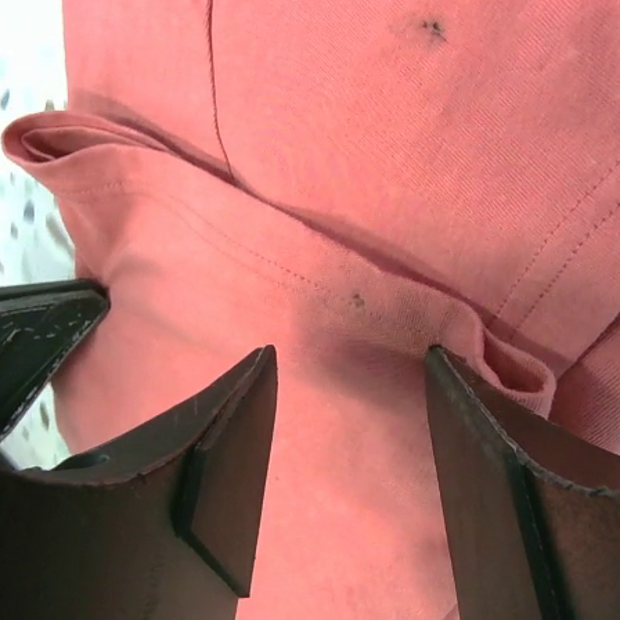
Robot, is the salmon t-shirt seen at [354, 162] under 4 centimeters from your finger tips? Return JSON. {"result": false}
